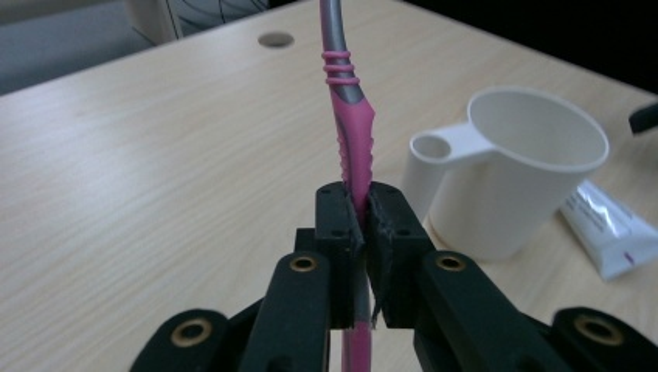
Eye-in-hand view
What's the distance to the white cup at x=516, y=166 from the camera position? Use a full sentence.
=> The estimated depth of the white cup at x=516, y=166 from the camera is 17.2 centimetres.
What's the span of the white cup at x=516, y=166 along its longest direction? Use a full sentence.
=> The overall length of the white cup at x=516, y=166 works out to 11.6 centimetres.
